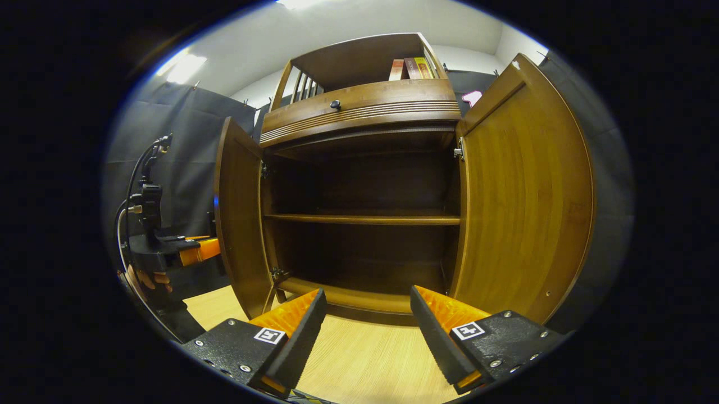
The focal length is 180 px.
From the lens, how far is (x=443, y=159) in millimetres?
625

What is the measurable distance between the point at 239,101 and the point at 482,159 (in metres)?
1.686

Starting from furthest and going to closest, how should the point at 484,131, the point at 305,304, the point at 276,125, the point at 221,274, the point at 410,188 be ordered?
the point at 221,274 > the point at 410,188 > the point at 276,125 > the point at 484,131 > the point at 305,304

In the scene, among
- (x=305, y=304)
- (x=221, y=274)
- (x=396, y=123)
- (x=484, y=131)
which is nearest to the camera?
(x=305, y=304)

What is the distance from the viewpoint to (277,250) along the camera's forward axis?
54.9cm

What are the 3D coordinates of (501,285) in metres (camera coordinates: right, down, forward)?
(0.167, 0.107, 0.145)

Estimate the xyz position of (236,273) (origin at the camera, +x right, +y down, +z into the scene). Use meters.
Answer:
(-0.253, 0.154, 0.275)

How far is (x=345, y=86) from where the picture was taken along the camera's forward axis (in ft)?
2.735

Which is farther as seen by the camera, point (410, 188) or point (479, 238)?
point (410, 188)

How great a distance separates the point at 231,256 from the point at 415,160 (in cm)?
71.2

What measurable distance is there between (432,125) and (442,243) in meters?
0.538

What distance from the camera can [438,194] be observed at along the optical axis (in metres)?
0.665

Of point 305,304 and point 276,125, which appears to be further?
point 276,125

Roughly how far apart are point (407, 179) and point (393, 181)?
5.9cm

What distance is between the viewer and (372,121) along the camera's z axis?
366mm

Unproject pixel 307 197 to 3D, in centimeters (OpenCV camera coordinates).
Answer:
(-23.1, -4.6, 74.7)

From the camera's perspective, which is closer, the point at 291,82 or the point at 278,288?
the point at 278,288

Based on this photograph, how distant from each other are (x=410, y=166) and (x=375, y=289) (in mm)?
542

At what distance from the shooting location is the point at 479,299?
191mm

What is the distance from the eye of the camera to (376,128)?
376 millimetres

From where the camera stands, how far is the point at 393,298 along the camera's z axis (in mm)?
456

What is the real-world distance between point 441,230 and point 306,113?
27.01 inches

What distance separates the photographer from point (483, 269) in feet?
0.681
